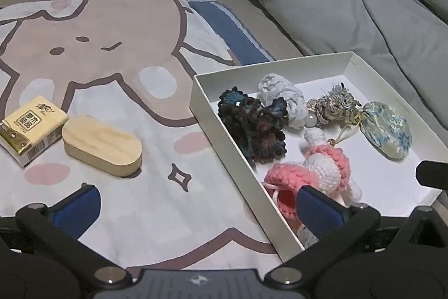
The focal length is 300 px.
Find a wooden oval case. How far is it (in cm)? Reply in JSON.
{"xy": [103, 146], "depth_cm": 29.1}
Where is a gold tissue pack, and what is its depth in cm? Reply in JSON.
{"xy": [29, 128], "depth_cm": 27.6}
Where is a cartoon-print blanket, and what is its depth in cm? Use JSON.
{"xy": [71, 42], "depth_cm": 42.3}
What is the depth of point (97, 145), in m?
0.291
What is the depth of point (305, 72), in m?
0.436
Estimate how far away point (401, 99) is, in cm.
39.4
